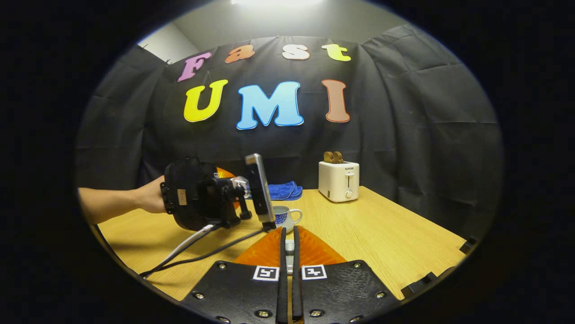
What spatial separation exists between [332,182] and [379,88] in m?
0.743

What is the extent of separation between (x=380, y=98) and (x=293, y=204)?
83.3 cm

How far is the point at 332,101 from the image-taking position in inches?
27.99

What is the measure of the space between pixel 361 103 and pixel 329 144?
379mm

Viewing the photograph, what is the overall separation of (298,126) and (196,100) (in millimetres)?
677

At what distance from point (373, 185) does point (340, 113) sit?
0.497 meters

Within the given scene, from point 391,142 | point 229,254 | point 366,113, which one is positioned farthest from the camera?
point 366,113

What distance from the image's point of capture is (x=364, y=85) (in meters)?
0.692

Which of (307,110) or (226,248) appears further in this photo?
(307,110)

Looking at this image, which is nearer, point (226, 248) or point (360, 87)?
point (226, 248)

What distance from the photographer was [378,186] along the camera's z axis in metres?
0.677

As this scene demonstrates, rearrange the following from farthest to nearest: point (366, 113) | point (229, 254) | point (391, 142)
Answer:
point (366, 113), point (391, 142), point (229, 254)

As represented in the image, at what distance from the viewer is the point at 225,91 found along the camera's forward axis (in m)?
0.693

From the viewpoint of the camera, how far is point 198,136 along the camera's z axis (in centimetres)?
69.0

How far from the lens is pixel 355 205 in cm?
46.0

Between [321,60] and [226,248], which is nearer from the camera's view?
[226,248]

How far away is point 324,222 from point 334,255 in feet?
1.033

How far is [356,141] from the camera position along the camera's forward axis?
73.3 cm

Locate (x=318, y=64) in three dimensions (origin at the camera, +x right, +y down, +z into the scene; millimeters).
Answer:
(198, -760, 699)

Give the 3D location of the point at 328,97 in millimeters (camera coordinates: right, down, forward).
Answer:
(226, -443, 708)

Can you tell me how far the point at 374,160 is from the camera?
69.6 centimetres

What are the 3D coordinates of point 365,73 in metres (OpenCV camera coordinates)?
(0.526, -0.711, 0.667)

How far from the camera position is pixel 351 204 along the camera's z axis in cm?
47.9
